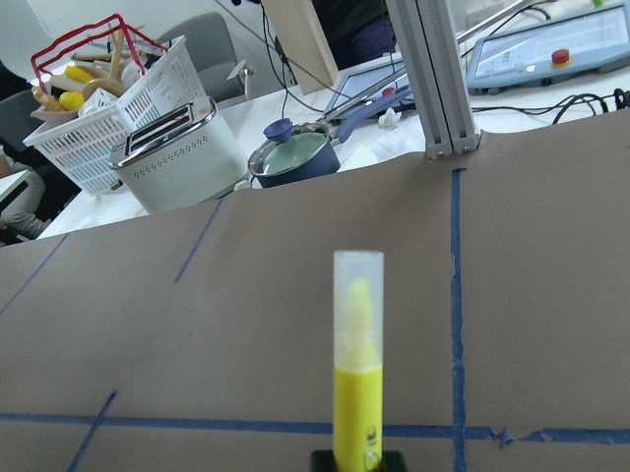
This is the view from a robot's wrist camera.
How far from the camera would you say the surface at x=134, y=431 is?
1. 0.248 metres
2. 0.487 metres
2. 0.487 metres
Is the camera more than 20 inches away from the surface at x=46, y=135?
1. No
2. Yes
2. Yes
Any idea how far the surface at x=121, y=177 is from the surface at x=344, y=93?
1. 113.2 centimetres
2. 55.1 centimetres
2. 55.1 centimetres
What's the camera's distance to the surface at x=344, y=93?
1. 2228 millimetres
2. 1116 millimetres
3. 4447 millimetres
2. 1116 millimetres
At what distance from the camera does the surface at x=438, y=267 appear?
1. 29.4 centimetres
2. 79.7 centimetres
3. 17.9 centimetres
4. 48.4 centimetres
4. 48.4 centimetres
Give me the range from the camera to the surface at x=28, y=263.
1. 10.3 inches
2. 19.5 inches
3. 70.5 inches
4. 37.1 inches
4. 37.1 inches
